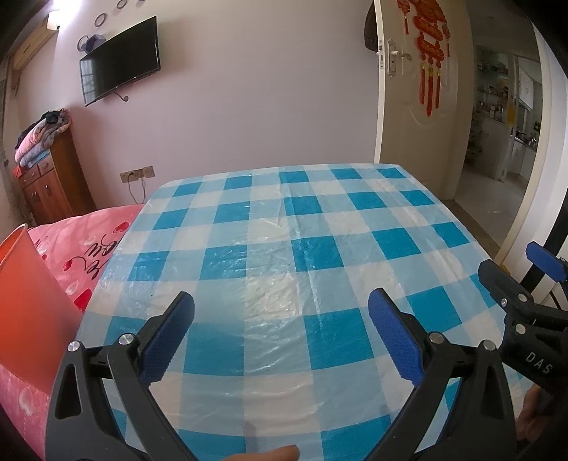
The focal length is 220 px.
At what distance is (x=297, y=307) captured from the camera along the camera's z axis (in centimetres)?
20.6

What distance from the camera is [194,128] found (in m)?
1.263

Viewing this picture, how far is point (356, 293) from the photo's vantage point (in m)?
0.213

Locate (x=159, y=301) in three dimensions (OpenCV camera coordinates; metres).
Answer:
(-0.140, 0.081, 0.214)

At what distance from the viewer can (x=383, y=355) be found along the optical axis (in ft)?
0.509

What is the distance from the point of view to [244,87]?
1.123 m

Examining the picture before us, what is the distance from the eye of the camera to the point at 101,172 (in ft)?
4.430

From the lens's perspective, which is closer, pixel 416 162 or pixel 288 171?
pixel 288 171

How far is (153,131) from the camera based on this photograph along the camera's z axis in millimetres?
1232

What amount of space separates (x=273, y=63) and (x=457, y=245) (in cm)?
133.9

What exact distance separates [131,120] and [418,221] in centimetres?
174.4

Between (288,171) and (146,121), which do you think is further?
(146,121)

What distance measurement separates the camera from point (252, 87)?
3.691ft

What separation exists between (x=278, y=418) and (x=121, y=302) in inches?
8.78

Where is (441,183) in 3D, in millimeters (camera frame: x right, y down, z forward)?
(1239, -374, 1309)

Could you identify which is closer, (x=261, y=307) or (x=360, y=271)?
(x=261, y=307)

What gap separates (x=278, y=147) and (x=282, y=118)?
20.3 cm

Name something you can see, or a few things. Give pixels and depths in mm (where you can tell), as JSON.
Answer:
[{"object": "pink bed", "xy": [89, 231]}, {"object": "crinkly checked plastic cloth", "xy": [284, 227], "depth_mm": 309}]
